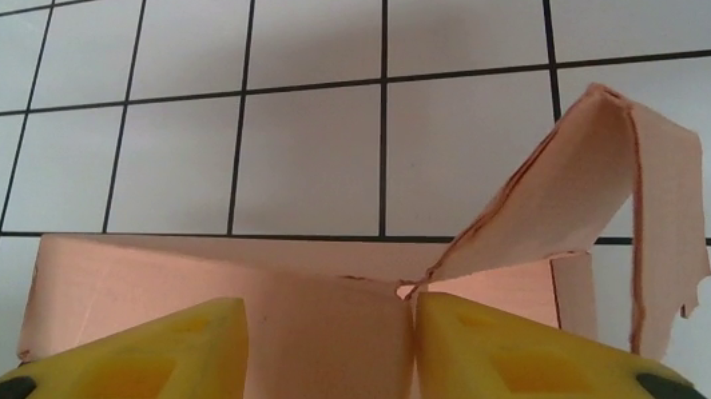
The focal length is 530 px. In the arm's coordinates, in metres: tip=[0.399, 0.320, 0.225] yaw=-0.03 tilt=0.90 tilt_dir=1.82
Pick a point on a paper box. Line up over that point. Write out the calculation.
Paper box: at (333, 374)
Spot straight below the gripper: (358, 327)
Gap right in the picture ≈ -0.007 m
Gap up in the picture ≈ -0.009 m
Picture right, in the arm's axes = (cos(yaw), sin(yaw)) = (cos(-0.03), sin(-0.03)) = (1.000, -0.030)
Picture up, in the arm's axes = (-sin(yaw), cos(yaw)) = (0.030, 1.000)
Move = gap right × picture right + gap up × picture up = -0.007 × (1.000, -0.030) + (-0.009) × (0.030, 1.000) = (-0.007, -0.009) m
Target = tip + move = (0.399, 0.320) + (-0.007, -0.009) = (0.392, 0.311) m
Length of the move = √((-0.007)² + (-0.009)²) = 0.011 m
Lined up to begin with (within 0.02 m)? 0.011 < 0.02, so yes
